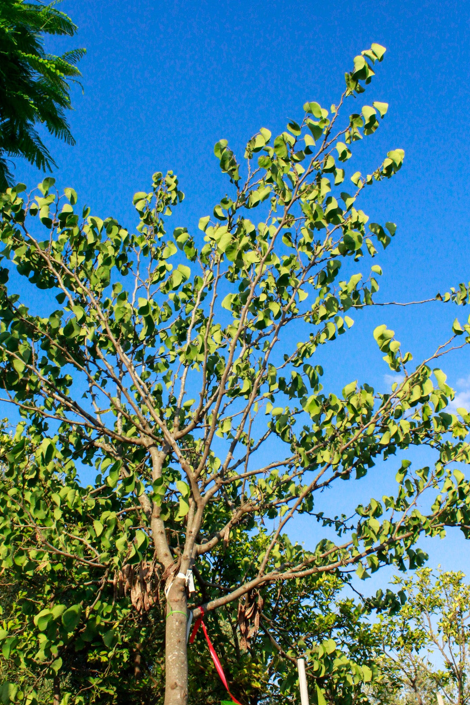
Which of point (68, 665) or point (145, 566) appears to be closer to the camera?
point (145, 566)

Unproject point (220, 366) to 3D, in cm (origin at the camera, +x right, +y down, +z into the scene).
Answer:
(-17, 15, 661)

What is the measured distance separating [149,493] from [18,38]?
23.8 feet

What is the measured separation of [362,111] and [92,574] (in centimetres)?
627

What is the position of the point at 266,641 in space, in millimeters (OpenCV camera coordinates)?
(342, 3093, 6318)

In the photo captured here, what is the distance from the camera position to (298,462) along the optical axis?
6.17 meters

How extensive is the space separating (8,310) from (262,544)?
15.5 meters

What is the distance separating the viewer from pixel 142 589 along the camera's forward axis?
5.61 meters

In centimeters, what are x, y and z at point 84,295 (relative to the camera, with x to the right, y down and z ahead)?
(-163, -63, 629)

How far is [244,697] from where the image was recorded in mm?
17441

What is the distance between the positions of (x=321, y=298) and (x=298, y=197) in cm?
105

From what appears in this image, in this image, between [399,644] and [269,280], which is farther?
[399,644]

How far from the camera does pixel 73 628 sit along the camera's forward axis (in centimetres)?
509

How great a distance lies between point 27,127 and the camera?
31.2 feet

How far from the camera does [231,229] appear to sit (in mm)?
6041

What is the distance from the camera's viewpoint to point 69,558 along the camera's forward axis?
5.70m

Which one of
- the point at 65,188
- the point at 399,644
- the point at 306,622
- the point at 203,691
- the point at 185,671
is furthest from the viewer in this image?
the point at 399,644

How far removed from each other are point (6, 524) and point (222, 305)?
9.48 ft

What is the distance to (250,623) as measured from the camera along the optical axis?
5.77 metres

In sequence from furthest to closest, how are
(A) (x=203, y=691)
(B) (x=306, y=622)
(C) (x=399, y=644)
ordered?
(C) (x=399, y=644)
(A) (x=203, y=691)
(B) (x=306, y=622)

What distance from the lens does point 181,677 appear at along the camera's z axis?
16.7 ft

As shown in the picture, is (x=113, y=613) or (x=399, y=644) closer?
(x=113, y=613)

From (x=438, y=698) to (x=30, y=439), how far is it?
705 cm
